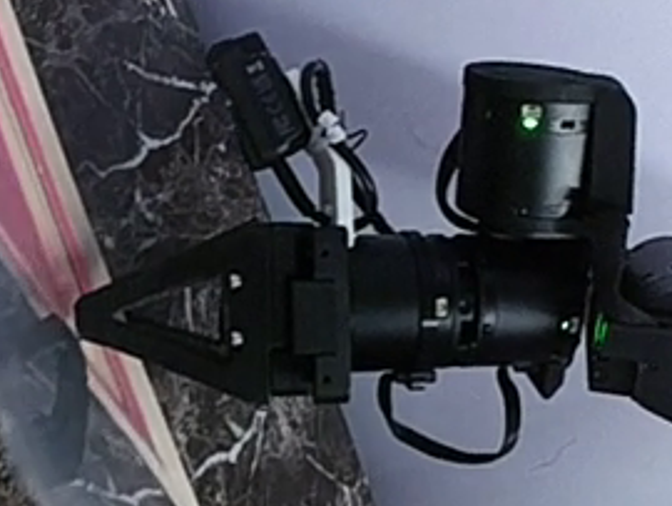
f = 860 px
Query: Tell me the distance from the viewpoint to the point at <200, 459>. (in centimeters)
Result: 41.2 cm
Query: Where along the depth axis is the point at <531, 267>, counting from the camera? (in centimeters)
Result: 34.0 cm
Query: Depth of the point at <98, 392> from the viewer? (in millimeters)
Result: 351 mm
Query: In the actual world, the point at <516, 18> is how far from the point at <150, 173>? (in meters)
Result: 0.284 m
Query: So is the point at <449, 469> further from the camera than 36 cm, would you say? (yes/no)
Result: yes
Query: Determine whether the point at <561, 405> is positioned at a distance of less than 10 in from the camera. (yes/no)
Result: no
